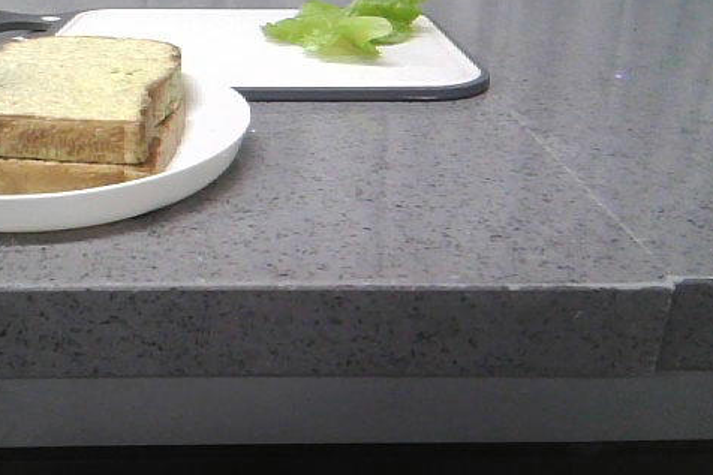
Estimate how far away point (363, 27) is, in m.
0.48
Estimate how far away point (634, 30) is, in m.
0.86
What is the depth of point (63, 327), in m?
0.26
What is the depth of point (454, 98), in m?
0.44
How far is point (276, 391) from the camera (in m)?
0.30
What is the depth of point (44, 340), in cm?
26.7
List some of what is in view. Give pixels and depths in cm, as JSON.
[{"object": "green lettuce leaf", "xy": [357, 29], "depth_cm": 48.4}, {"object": "white round plate", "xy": [216, 122], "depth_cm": 39.8}]
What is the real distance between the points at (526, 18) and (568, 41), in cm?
8.6
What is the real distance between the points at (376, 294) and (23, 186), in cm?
15.0
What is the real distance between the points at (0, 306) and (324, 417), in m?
0.14
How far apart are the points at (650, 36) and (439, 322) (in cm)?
75.6
